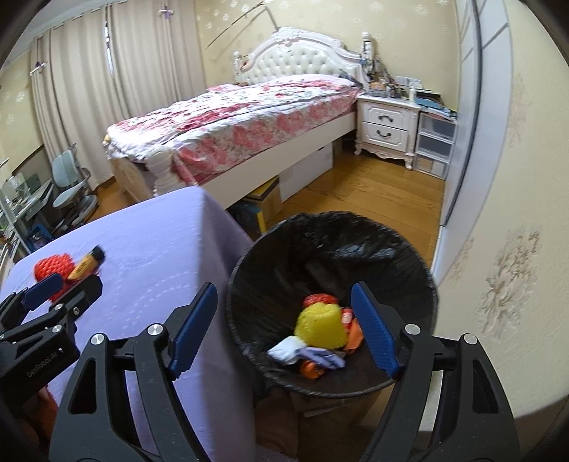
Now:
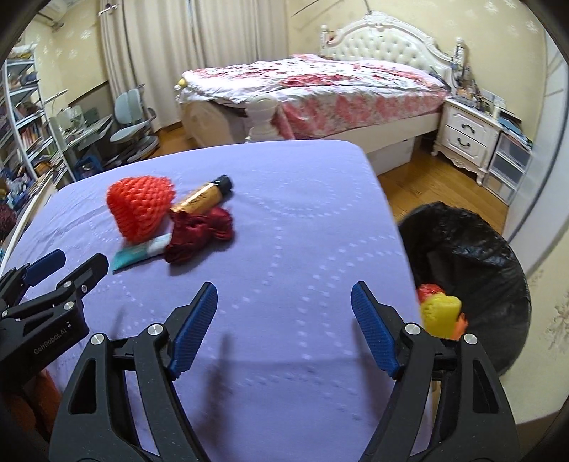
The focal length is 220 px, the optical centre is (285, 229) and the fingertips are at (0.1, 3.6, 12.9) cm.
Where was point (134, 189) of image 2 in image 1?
[45, 268]
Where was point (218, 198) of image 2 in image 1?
[94, 263]
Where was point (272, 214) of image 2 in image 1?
[120, 269]
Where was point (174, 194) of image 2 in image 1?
[73, 265]
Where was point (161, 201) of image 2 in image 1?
[63, 272]
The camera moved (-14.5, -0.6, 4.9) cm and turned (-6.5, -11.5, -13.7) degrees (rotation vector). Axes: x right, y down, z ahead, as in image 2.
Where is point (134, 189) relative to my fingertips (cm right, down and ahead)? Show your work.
In image 1: (45, 268)
Lens distortion: too large to triangulate
Depth ≈ 15.7 cm
Right of the camera ≈ -13.2 cm
Down from the camera ≈ -3.5 cm
From the fingertips = (right, down, depth) - fingertips = (-13.2, -3.5, 15.7) - (0.1, 3.6, 12.9) = (-13.3, -7.1, 2.8) cm
Between the fingers? no
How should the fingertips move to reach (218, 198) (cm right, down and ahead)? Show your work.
In image 1: (94, 263)
Lens distortion: too large to triangulate
Depth ≈ 20.7 cm
Right of the camera ≈ -6.6 cm
Down from the camera ≈ -3.1 cm
From the fingertips = (right, down, depth) - fingertips = (-6.6, -3.1, 20.7) - (0.1, 3.6, 12.9) = (-6.7, -6.7, 7.8) cm
Between the fingers? no
